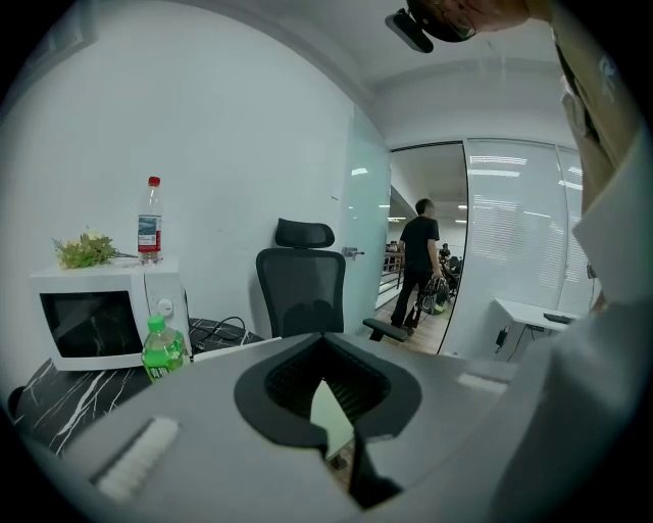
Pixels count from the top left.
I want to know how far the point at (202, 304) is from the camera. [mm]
569 mm
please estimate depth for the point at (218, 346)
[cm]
38.7 cm
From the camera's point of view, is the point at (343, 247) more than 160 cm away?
Nope
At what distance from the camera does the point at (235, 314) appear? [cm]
69.4 cm
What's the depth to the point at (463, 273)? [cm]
128.2 cm
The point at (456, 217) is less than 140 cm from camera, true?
Nope
